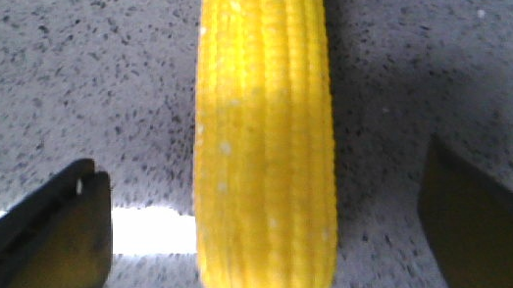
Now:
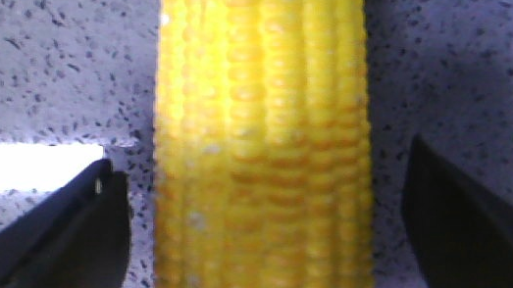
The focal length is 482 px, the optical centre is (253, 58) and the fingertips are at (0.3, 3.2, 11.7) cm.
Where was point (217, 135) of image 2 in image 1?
[236, 95]
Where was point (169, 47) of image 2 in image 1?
[206, 46]
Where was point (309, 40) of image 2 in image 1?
[291, 37]
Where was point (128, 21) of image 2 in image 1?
[172, 40]
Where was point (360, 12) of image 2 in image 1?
[323, 25]
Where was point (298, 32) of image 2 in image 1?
[284, 33]
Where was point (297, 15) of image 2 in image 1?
[284, 22]
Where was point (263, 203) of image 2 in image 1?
[265, 135]
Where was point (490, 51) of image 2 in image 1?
[416, 59]
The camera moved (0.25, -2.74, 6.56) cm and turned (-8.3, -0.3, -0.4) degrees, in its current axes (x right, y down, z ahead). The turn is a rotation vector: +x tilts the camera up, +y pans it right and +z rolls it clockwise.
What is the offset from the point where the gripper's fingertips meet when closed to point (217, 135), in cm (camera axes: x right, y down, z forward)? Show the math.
In image 1: (236, 95)
Lens distortion: small
Without the rotation = (236, 95) rotated by (8.3, 0.3, 0.4) degrees = (239, 25)
Parallax in y = 25 − 135 = -110 px
Pixels from centre = 25 − 58 = -33 px
Depth = (focal length × move down − pixels from centre × move ahead) / parallax = (482 × (-2.74) − (-33) × 6.56) / (-110) = (-1320.68 − (-216.48)) / (-110) = -1104.2 / (-110) = 10.0 cm
Right of the camera = (x − centre x) × depth / focal length = (217 − 253) × 10.0 / 482 = -0.7 cm
Down from the camera = (y − centre y) × depth / focal length = (135 − 58) × 10.0 / 482 = 1.6 cm
From the fingertips = (right, down, depth) − fingertips = (-0.7, 1.6, 10.0) − (0.3, 3.2, 11.7) = (-1.0, -1.6, -1.7) cm
Between the fingers? no
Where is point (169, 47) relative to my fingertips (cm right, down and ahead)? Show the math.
In image 1: (206, 46)
Lens distortion: small
Without the rotation = (206, 46) rotated by (8.3, 0.3, 0.4) degrees = (208, -25)
Parallax in y = -25 − 47 = -72 px
Pixels from centre = -25 − 58 = -83 px
Depth = (focal length × move down − pixels from centre × move ahead) / parallax = (482 × (-2.74) − (-83) × 6.56) / (-72) = (-1320.68 − (-544.48)) / (-72) = -776.2 / (-72) = 10.8 cm
Right of the camera = (x − centre x) × depth / focal length = (169 − 253) × 10.8 / 482 = -1.9 cm
Down from the camera = (y − centre y) × depth / focal length = (47 − 58) × 10.8 / 482 = -0.2 cm
From the fingertips = (right, down, depth) − fingertips = (-1.9, -0.2, 10.8) − (0.3, 3.2, 11.7) = (-2.2, -3.4, -0.9) cm
Between the fingers? no
